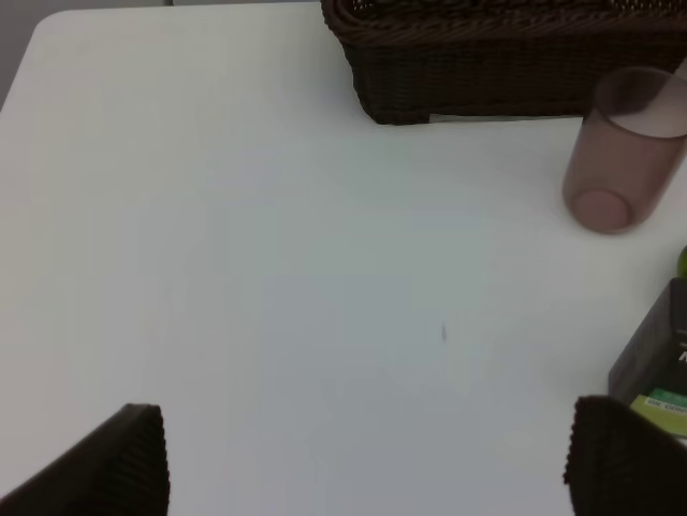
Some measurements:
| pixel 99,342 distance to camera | 45cm. |
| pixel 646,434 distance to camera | 10cm. |
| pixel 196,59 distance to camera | 65cm. |
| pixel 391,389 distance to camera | 42cm. |
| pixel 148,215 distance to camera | 52cm. |
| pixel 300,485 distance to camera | 38cm. |
